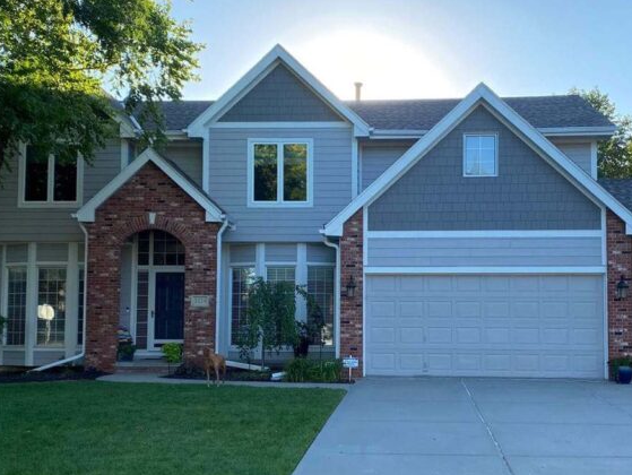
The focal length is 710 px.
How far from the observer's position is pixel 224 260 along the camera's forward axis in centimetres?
1773

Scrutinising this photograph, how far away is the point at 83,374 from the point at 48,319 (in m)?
3.66

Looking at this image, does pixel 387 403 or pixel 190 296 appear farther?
pixel 190 296

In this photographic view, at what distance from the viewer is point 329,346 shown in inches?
676

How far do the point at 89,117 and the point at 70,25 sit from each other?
2.53 meters

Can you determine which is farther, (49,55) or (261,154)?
(261,154)

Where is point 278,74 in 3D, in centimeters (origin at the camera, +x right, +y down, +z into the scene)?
(-90, -406, 1814)

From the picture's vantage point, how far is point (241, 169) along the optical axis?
18065 mm

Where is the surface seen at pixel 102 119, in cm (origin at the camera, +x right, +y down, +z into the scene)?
(-478, -263, 1655)

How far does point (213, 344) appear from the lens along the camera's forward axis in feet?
53.0

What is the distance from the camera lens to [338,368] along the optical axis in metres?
15.2

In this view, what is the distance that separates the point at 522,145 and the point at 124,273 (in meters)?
10.3

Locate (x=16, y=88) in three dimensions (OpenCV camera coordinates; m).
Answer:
(-5.49, -2.71, 13.69)

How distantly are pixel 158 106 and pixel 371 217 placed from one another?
591 cm

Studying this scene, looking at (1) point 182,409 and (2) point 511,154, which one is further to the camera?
(2) point 511,154

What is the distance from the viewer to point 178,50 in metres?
17.0

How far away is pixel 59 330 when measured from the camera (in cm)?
1871

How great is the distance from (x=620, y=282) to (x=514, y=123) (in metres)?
4.14

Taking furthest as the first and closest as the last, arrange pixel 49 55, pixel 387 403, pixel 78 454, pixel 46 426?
pixel 49 55 > pixel 387 403 > pixel 46 426 > pixel 78 454

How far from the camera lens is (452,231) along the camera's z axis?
51.3 feet

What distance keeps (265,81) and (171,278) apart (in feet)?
18.1

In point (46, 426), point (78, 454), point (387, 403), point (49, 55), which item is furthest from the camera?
point (49, 55)

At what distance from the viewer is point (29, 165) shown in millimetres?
19219
